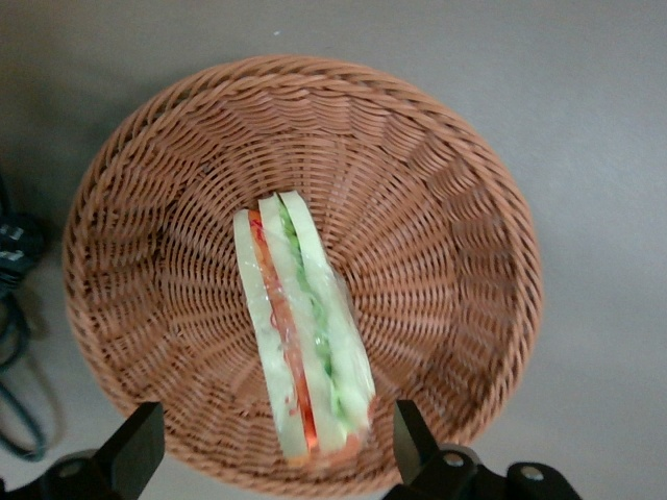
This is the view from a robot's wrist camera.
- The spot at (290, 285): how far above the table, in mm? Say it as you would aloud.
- Sixty-nine millimetres.
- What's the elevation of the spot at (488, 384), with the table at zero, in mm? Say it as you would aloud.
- Forty-nine millimetres.
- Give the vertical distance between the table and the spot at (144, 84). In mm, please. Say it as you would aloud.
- Zero millimetres.
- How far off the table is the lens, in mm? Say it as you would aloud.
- Two hundred seventy-eight millimetres.
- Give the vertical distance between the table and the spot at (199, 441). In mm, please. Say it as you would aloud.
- Forty-nine millimetres.
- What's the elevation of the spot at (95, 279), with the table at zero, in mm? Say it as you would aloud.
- Fifty millimetres.
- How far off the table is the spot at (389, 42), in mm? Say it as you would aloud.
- Zero millimetres.
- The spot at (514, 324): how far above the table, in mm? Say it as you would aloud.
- Fifty-four millimetres.
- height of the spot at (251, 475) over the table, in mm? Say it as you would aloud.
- Fifty-five millimetres.
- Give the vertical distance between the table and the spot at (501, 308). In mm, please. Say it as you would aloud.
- Forty-two millimetres.
